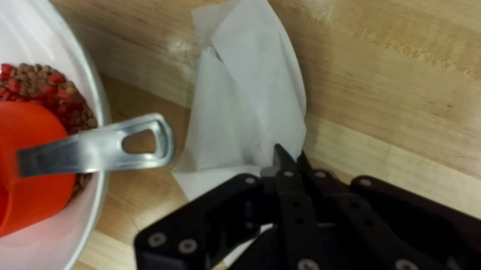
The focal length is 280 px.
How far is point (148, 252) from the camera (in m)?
0.08
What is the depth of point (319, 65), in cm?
16.9
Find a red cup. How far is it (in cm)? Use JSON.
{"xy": [34, 196], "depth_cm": 13.3}
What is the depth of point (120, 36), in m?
0.18
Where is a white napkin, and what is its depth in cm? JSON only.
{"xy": [248, 113], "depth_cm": 17.3}
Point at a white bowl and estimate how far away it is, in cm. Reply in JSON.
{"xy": [44, 246], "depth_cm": 15.0}
